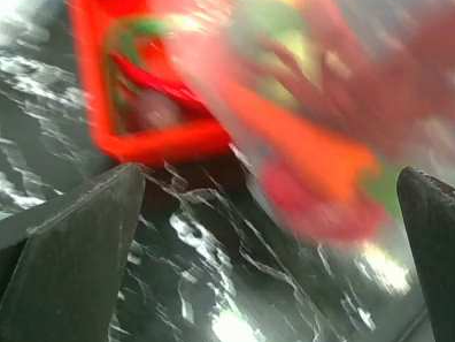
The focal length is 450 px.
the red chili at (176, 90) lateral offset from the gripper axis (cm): 10.6 to the left
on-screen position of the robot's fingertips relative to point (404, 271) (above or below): above
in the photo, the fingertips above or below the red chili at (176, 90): below
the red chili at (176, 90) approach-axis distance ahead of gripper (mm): 254
